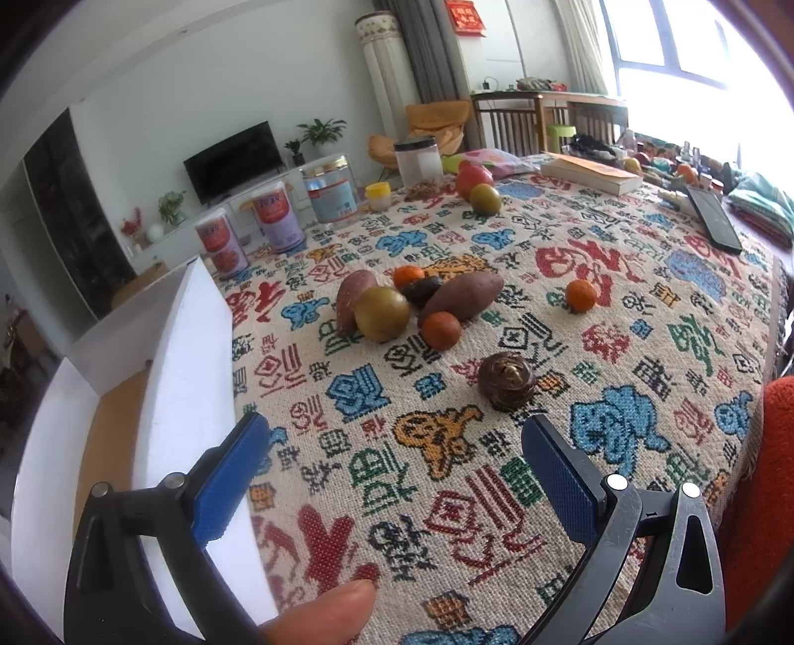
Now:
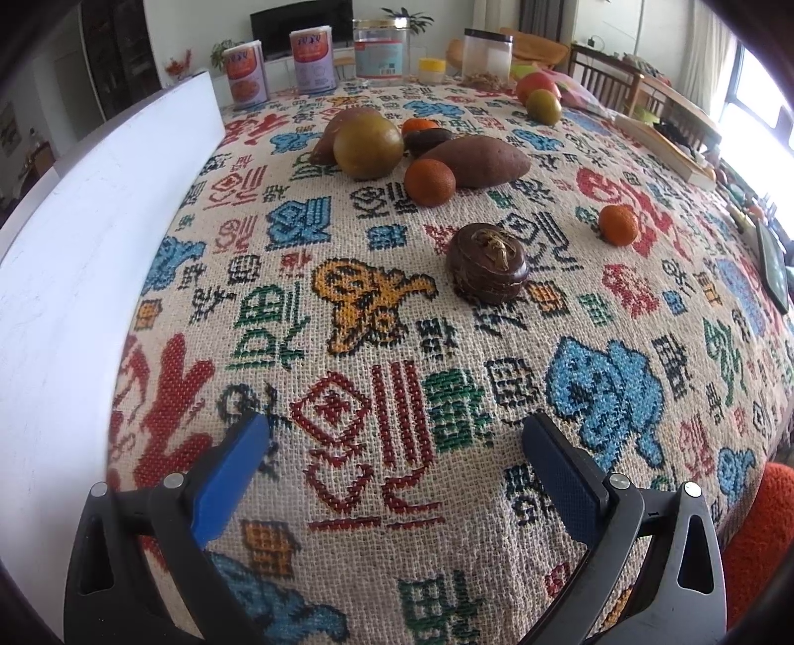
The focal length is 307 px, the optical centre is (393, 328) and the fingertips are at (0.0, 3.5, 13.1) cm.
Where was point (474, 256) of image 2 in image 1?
[499, 383]
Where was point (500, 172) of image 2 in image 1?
[485, 299]
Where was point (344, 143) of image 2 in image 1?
[367, 319]
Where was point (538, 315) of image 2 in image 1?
[551, 399]
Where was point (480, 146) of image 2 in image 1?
[465, 287]
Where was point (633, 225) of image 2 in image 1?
[591, 291]
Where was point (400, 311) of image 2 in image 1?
[465, 436]
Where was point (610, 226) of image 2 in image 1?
[576, 300]
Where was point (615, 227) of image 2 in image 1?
[579, 300]
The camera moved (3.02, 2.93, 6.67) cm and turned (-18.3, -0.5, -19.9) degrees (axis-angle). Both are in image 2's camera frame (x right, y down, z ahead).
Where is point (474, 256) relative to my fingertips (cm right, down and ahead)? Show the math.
In image 1: (499, 383)
Lens distortion: too large to triangulate
Depth ≈ 13.1 cm
Right of the camera ≈ 3.6 cm
Down from the camera ≈ -3.2 cm
Offset = (right, down, depth) - fingertips = (3.6, -3.2, 13.1) - (0.0, 3.5, 13.1) = (3.6, -6.7, 0.0) cm
Between the fingers? no
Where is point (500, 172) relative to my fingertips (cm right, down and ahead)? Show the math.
In image 1: (485, 299)
Lens distortion: too large to triangulate
Depth ≈ 17.7 cm
Right of the camera ≈ 7.2 cm
Down from the camera ≈ -10.4 cm
Offset = (right, down, depth) - fingertips = (7.2, -10.4, 17.7) - (0.0, 3.5, 13.1) = (7.2, -13.9, 4.6) cm
Between the fingers? no
